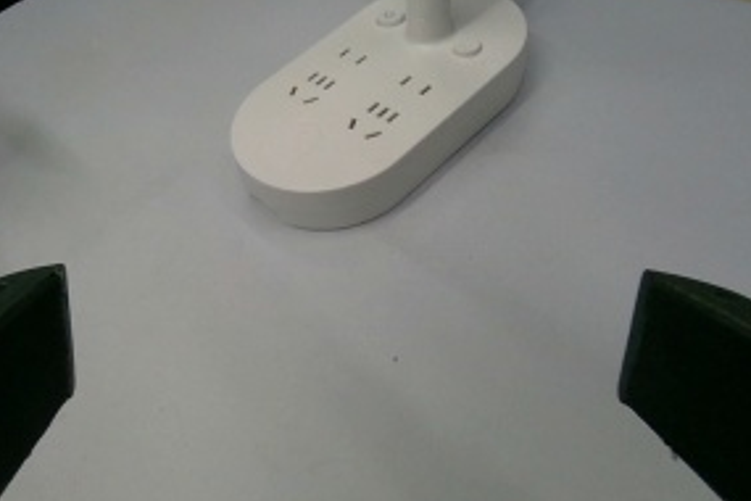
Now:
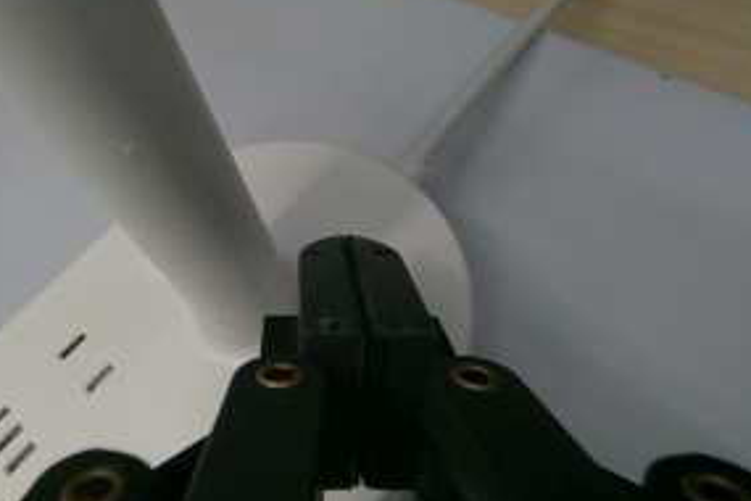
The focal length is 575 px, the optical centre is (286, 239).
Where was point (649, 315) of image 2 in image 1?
[607, 57]
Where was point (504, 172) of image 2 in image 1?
[541, 12]
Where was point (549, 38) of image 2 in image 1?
out of view
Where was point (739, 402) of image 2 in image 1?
[642, 81]
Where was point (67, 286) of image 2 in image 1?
[336, 35]
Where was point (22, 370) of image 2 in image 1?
[322, 61]
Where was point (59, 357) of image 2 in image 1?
[340, 55]
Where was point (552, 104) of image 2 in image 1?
out of view
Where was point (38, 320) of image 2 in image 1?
[325, 46]
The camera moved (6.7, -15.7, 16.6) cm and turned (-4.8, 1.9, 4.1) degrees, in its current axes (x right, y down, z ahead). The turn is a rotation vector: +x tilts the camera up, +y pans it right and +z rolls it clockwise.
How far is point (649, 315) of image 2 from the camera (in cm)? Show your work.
Match in image 1: (607, 57)
Lens distortion: small
With the camera's turn undone = (607, 57) rotated by (4.8, -1.9, -4.1) degrees = (577, -16)
Shift in y = -16 - 315 = -331 px
Pixels from centre = -16 - 239 = -255 px
Depth = (focal length * move down - pixels from centre * move ahead) / shift = (575 * (-15.7) - (-255) * 16.6) / (-331) = (-9027.5 - (-4233)) / (-331) = -4794.5 / (-331) = 14.5 cm
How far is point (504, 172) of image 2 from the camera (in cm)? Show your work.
Match in image 1: (541, 12)
Lens distortion: small
With the camera's turn undone = (541, 12) rotated by (4.8, -1.9, -4.1) degrees = (509, -60)
Shift in y = -60 - 172 = -232 px
Pixels from centre = -60 - 239 = -299 px
Depth = (focal length * move down - pixels from centre * move ahead) / shift = (575 * (-15.7) - (-299) * 16.6) / (-232) = (-9027.5 - (-4963.4)) / (-232) = -4064.1 / (-232) = 17.5 cm
